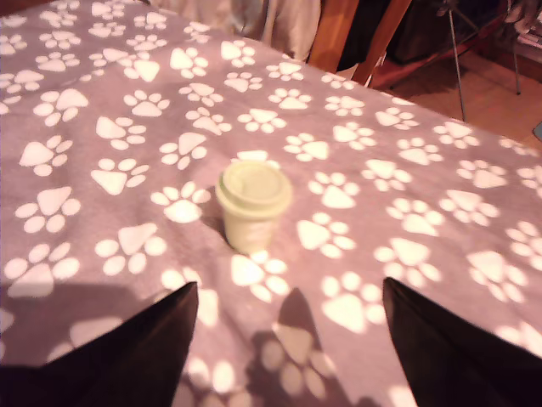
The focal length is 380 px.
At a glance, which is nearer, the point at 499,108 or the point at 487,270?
the point at 487,270

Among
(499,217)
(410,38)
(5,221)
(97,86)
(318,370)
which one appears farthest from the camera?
(410,38)

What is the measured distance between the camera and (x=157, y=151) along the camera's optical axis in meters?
0.248

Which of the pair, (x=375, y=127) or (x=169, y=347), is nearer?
(x=169, y=347)

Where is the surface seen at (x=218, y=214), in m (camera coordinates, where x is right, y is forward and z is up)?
(-0.029, 0.210, -0.006)

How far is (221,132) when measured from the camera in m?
0.270

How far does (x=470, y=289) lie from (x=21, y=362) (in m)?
0.208

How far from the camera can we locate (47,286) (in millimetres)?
174

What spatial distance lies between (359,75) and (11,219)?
0.708 metres

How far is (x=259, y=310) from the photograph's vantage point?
0.578 feet

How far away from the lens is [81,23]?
36.5cm

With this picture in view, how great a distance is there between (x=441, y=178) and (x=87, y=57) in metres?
0.295

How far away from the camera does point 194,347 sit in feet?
0.535

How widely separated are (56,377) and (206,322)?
11.1cm

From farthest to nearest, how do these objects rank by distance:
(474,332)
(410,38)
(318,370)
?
(410,38) → (318,370) → (474,332)

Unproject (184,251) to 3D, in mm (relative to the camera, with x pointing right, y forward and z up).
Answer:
(-44, 194, -24)

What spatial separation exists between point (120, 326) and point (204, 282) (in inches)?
3.47

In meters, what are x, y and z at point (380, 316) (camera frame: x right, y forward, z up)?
(0.052, 0.182, -0.054)

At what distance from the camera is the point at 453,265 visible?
0.686 ft

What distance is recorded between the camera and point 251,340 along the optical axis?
0.167 meters

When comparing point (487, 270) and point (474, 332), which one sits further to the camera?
point (487, 270)

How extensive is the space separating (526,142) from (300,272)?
182.7 cm

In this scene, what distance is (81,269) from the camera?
0.182 meters
